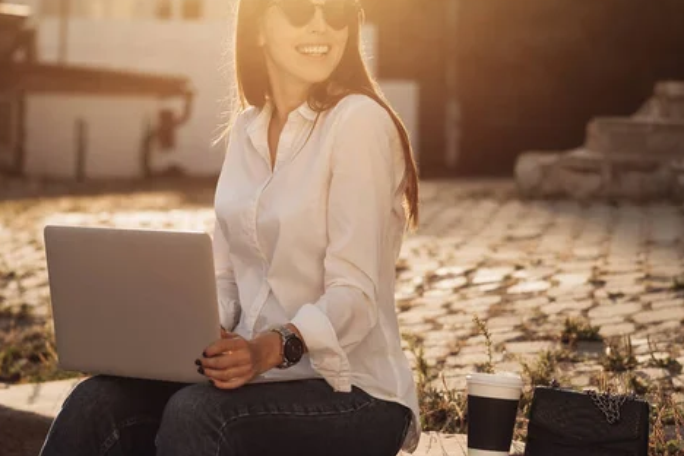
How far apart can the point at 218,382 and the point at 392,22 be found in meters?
32.0

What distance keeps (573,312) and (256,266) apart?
4.41 metres

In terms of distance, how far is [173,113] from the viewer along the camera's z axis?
37569 millimetres

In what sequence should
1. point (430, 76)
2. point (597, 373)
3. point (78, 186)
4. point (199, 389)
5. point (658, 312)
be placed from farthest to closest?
point (430, 76) → point (78, 186) → point (658, 312) → point (597, 373) → point (199, 389)

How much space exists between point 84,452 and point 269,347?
22.8 inches

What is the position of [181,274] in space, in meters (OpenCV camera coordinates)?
(-0.36, 0.10, 4.93)

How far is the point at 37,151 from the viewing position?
38.2 metres

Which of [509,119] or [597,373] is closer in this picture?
[597,373]

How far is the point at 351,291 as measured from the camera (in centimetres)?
512

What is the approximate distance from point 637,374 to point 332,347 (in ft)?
8.95

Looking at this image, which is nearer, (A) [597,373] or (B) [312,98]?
(B) [312,98]

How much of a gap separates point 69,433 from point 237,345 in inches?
21.9

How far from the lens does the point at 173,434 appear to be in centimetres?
481

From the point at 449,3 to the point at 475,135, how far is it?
83.9 inches

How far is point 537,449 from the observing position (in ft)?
18.6

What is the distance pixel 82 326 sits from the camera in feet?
17.3

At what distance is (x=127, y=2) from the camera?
40.0 meters

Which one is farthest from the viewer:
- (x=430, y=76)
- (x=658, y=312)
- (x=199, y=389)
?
(x=430, y=76)

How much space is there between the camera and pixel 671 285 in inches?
415

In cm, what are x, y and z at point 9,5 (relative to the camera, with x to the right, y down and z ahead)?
(-587, -394, 3900)

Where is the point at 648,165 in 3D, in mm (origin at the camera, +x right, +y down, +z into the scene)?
(2586, -524, 18567)

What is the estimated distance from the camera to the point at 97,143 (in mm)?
38212
